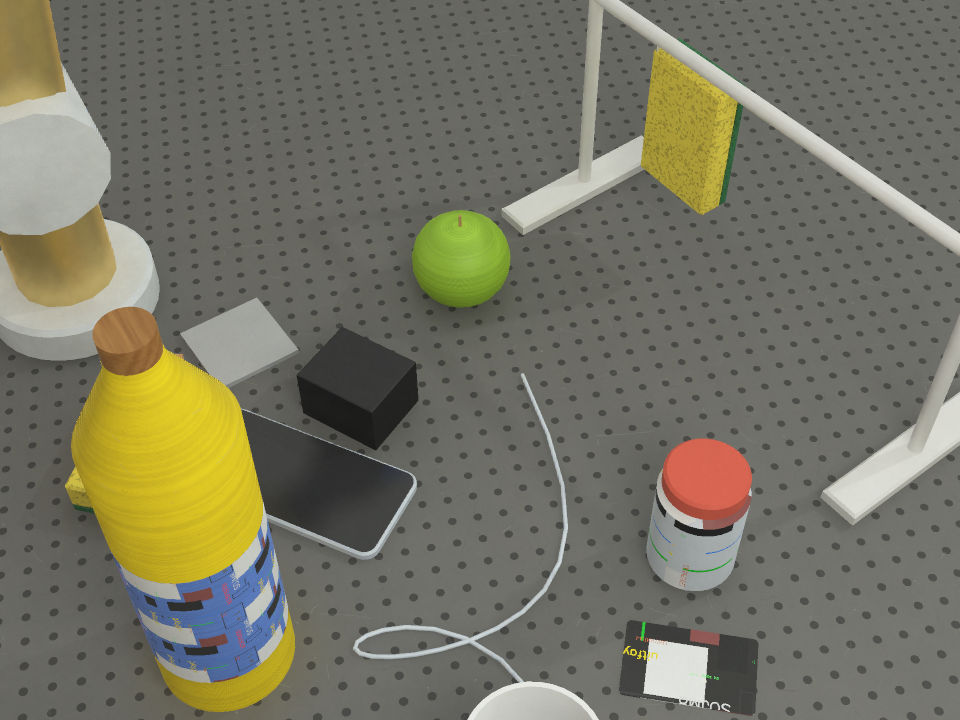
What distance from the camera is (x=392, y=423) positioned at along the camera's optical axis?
954 millimetres

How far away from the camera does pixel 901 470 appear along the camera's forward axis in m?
0.919

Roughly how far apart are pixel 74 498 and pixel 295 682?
0.213m

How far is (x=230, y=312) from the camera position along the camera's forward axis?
1036 millimetres

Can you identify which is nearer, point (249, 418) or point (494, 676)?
point (494, 676)

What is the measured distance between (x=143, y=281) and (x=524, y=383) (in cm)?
31.1

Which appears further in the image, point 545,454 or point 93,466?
point 545,454

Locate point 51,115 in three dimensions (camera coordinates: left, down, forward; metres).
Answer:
(0.285, -0.163, 0.859)

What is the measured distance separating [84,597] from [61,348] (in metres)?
0.216

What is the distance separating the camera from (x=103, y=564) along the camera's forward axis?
2.913 feet

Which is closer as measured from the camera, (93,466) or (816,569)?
(93,466)

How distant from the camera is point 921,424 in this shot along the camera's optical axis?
0.906 meters

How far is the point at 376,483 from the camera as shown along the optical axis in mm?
920

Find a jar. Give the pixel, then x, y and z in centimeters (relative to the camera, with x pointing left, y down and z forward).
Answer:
(699, 514), at (-13.6, 9.6, 80.0)

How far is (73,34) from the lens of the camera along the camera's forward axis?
1.292 m

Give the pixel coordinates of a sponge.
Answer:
(689,132)

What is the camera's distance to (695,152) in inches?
38.34

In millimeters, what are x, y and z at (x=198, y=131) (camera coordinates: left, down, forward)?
(260, -211, 1191)

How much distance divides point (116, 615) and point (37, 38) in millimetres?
383
